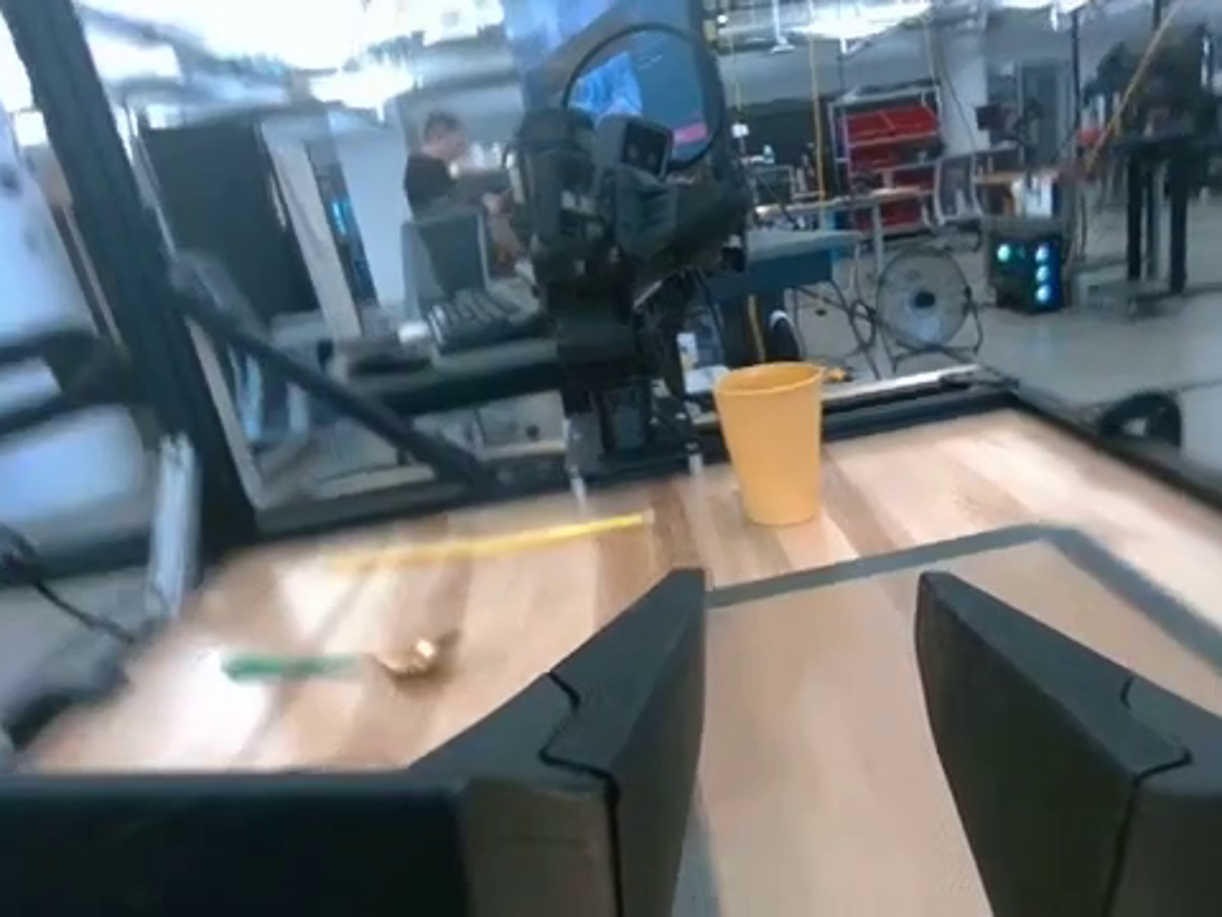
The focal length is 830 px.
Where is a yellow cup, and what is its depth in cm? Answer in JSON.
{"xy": [770, 396], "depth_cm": 56.5}
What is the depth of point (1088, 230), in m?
5.072
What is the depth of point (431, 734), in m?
0.415
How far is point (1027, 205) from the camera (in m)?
5.053
